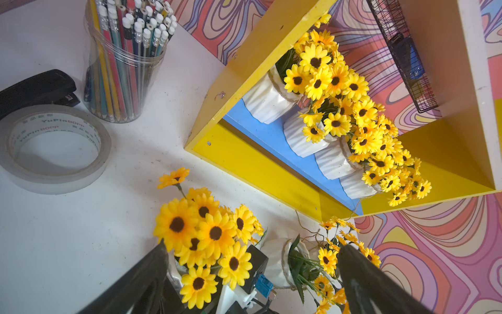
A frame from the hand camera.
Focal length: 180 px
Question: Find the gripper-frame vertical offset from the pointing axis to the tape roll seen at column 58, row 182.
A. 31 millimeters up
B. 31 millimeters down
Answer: B

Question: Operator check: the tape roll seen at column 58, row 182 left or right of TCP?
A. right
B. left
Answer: B

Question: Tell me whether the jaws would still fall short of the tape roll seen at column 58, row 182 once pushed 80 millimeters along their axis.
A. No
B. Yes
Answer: B

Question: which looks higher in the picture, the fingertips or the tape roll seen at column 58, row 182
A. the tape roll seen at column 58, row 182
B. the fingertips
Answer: A

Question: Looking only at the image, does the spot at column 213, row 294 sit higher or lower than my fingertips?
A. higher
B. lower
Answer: B

